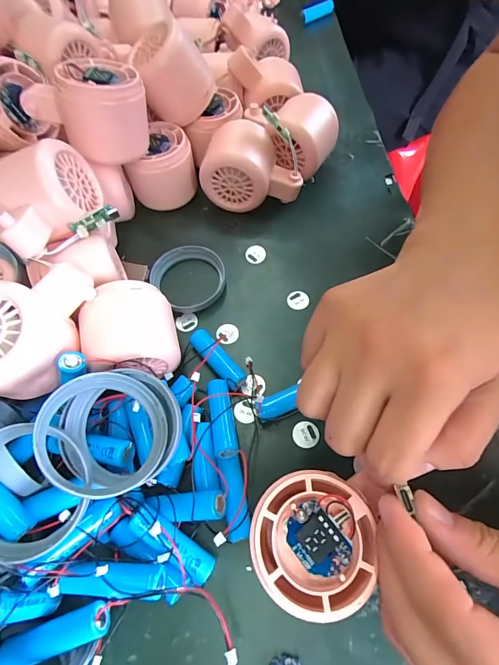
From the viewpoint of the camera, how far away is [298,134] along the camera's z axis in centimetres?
29.1

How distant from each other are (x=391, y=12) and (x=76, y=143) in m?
0.64

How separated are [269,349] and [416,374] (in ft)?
0.46

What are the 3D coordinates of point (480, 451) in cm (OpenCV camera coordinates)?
(9.2, 4.7, 13.9)

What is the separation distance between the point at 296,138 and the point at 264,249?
0.314 feet

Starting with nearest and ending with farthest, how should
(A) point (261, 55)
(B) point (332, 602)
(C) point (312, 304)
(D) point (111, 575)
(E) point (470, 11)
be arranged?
(B) point (332, 602), (D) point (111, 575), (C) point (312, 304), (A) point (261, 55), (E) point (470, 11)

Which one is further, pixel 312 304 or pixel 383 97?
pixel 383 97

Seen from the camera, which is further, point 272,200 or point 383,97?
point 383,97

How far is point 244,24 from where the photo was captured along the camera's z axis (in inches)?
14.05

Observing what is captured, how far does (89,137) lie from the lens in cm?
24.4

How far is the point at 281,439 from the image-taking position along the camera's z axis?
22.4 centimetres

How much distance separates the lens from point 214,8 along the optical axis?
1.374 ft

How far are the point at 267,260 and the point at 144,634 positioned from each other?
25.0 centimetres

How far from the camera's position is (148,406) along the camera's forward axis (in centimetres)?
18.8

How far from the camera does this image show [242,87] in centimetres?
32.6

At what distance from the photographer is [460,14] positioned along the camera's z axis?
1.752ft

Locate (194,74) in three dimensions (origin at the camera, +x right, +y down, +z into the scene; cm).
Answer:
(-4.4, -20.8, 28.2)

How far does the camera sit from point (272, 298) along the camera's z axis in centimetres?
27.7

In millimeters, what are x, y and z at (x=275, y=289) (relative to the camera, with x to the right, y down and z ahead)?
(21, -34, 279)

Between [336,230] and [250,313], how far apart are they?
107 mm

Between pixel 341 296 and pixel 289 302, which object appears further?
pixel 289 302

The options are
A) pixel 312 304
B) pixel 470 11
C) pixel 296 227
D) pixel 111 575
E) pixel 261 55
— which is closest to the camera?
pixel 111 575
